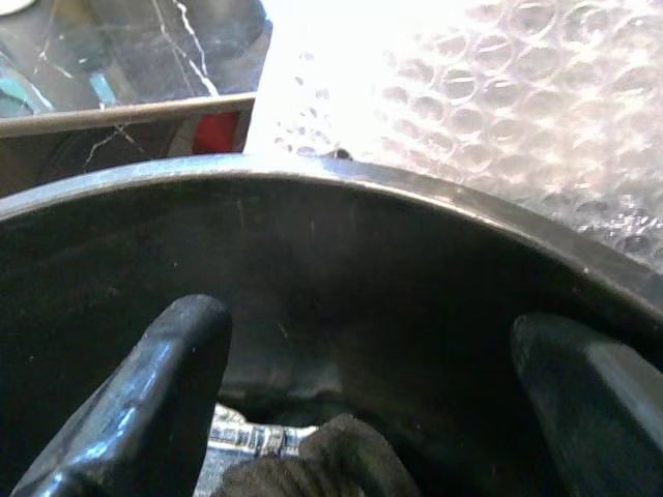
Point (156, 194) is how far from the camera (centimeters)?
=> About 12.2 centimeters
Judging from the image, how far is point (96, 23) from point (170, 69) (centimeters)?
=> About 12.4 centimeters
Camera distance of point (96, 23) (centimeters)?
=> About 39.2 centimeters
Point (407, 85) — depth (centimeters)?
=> About 10.7 centimeters
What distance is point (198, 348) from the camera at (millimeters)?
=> About 77 millimeters
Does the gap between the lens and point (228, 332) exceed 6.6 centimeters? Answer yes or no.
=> Yes
